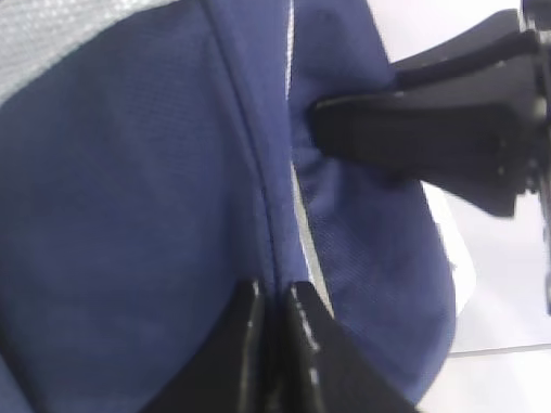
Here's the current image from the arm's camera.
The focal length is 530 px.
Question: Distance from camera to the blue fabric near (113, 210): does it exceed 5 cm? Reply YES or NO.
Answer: YES.

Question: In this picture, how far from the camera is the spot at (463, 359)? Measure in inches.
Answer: About 35.7 in.

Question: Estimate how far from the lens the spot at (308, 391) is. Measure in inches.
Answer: About 3.1 in.

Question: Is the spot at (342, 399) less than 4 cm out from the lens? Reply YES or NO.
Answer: NO.

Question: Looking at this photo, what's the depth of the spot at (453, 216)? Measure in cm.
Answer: About 79.5 cm.

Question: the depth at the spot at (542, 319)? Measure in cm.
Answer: About 81.0 cm.

